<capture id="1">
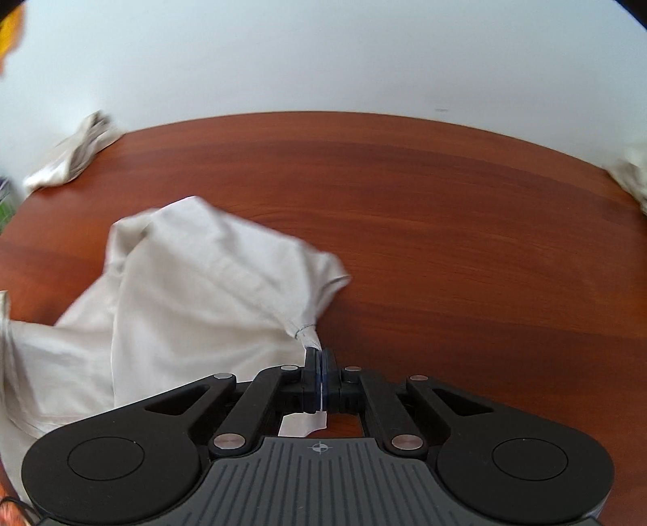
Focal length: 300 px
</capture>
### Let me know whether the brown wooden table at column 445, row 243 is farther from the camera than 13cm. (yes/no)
Yes.

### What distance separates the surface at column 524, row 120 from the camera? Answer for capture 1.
The distance between the camera and the surface at column 524, row 120 comes out to 35.5cm.

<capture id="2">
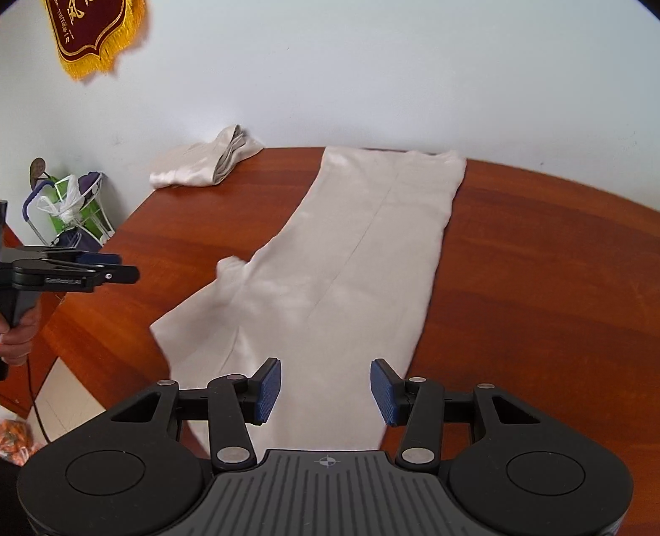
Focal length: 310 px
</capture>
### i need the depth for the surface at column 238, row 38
Along the camera's viewing axis, the surface at column 238, row 38 is 57.0cm out.

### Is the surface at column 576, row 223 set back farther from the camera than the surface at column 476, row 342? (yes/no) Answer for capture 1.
Yes.

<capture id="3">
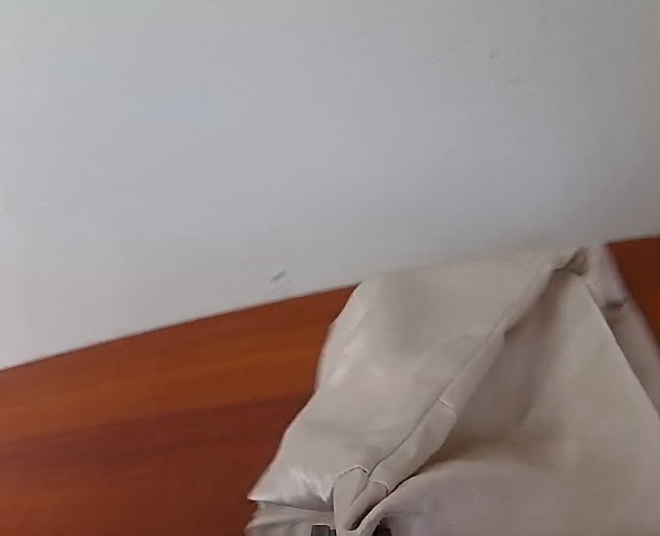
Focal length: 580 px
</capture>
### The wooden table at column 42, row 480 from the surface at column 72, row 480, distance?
The wooden table at column 42, row 480 and the surface at column 72, row 480 are 4.0cm apart.

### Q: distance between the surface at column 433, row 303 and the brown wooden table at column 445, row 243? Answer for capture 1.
The Euclidean distance from the surface at column 433, row 303 to the brown wooden table at column 445, row 243 measures 7.1cm.

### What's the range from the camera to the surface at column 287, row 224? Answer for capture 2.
Relative to the camera, the surface at column 287, row 224 sits at a depth of 54.5cm.

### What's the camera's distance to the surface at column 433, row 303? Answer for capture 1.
The distance between the lens and the surface at column 433, row 303 is 24.5cm.

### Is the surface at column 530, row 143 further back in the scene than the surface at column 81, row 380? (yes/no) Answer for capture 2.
Yes.

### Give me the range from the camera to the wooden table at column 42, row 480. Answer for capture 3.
The range from the camera to the wooden table at column 42, row 480 is 41.7cm.

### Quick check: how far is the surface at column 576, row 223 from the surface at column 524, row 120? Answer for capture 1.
The real-world distance between the surface at column 576, row 223 and the surface at column 524, row 120 is approximately 20.2cm.

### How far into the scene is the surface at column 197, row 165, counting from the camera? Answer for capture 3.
The distance between the lens and the surface at column 197, row 165 is 42.2cm.

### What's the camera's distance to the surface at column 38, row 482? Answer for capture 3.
The range from the camera to the surface at column 38, row 482 is 41.6cm.

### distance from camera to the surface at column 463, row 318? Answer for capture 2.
Seen from the camera, the surface at column 463, row 318 lies at a depth of 36.7cm.

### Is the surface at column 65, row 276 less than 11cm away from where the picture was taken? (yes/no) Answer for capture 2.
No.

